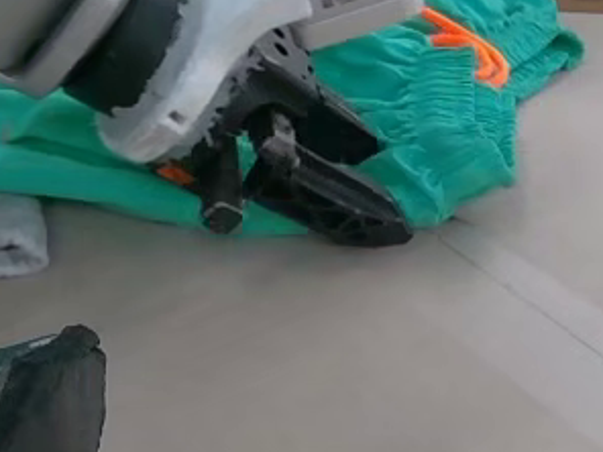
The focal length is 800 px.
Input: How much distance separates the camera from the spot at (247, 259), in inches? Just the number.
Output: 11.3
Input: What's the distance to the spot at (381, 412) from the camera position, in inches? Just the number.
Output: 9.2
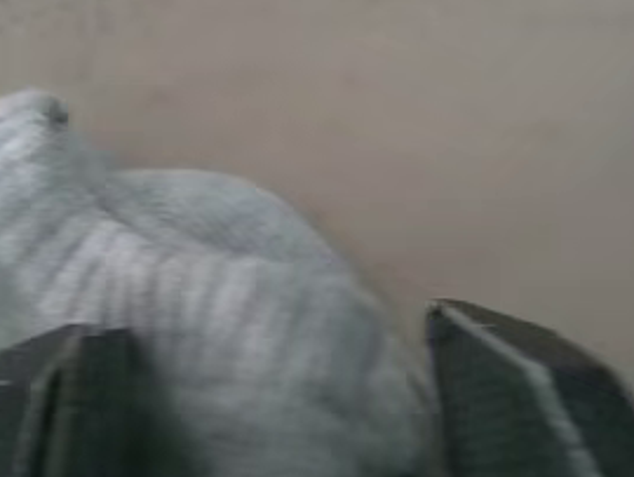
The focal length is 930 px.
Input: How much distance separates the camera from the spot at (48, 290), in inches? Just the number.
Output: 3.9
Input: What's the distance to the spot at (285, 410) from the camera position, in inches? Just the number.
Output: 3.5
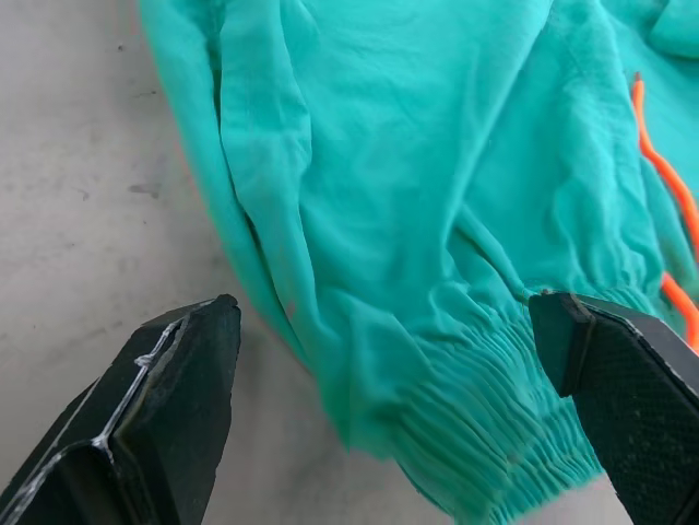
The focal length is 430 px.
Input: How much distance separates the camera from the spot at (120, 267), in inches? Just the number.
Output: 4.2
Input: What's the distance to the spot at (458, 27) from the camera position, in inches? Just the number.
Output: 5.8
